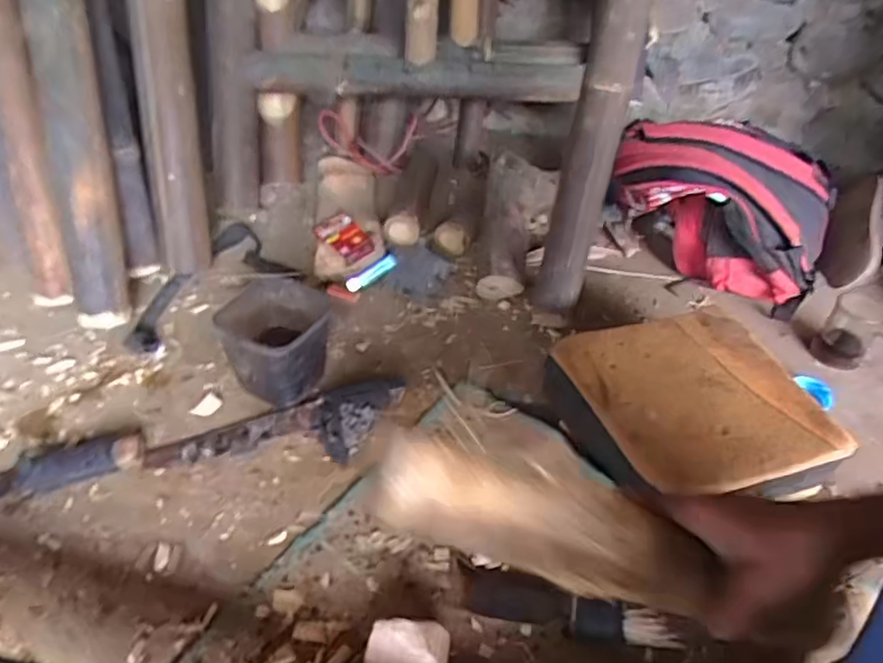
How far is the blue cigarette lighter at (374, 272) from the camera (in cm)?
96.1
